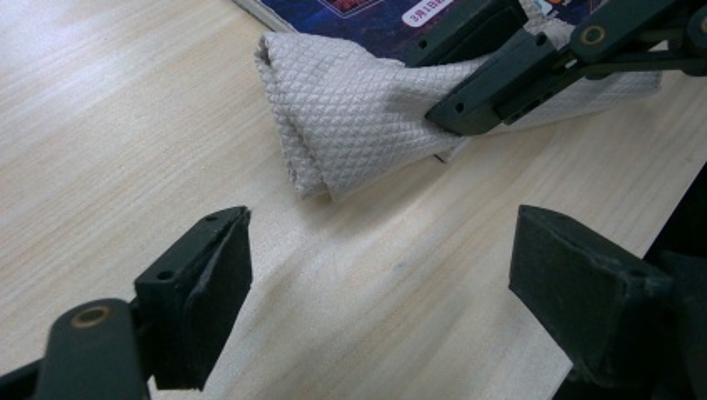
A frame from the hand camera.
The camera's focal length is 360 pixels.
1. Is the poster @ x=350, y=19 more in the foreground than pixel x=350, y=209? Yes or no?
No.
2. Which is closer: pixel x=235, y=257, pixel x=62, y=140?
Pixel x=235, y=257 is in front.
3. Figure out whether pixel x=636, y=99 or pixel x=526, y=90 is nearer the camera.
Closer: pixel x=526, y=90
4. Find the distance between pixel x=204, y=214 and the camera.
About 13 cm from the camera.
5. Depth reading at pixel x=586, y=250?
The camera is 6 cm from pixel x=586, y=250.
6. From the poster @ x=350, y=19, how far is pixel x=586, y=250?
About 14 cm apart.
